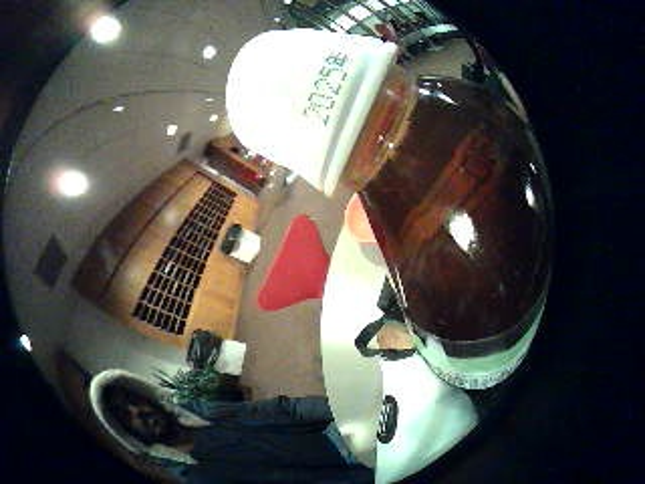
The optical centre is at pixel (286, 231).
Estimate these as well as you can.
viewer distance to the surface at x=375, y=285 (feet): 1.0
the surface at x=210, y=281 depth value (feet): 9.0
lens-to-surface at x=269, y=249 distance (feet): 9.4
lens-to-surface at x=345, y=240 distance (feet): 1.4
